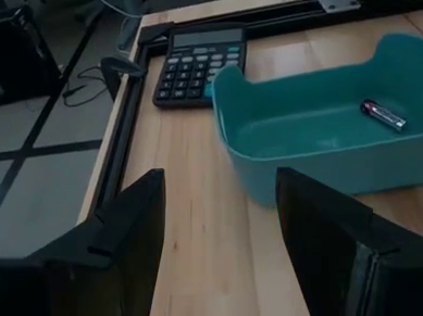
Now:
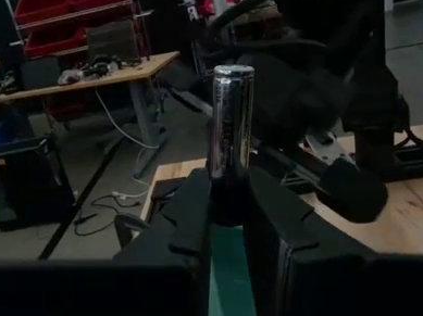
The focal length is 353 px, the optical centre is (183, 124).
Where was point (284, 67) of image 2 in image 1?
moved
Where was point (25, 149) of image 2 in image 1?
[0, 20]
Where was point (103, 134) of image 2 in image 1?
[82, 5]
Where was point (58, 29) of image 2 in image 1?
out of view
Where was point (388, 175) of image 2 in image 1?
[391, 6]
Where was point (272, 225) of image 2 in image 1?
on the gripper
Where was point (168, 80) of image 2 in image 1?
moved
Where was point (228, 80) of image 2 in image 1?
moved
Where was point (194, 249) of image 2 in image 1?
on the gripper
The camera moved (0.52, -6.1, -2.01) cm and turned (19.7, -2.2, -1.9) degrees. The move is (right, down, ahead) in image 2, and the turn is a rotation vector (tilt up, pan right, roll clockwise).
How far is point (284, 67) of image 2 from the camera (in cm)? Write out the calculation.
Match in image 1: it moved, so can't triangulate
Estimated depth ≈ 20.4 cm
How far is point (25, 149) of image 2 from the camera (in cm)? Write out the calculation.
Match in image 1: (0, 20)
Lens distortion: small
Without the rotation = (0, 20) rotated by (-19.7, 2.2, 1.9) degrees = (25, 140)
Disparity in y = 140 − 149 = -9 px, too small to triangulate
Estimated depth ≈ 212.3 cm
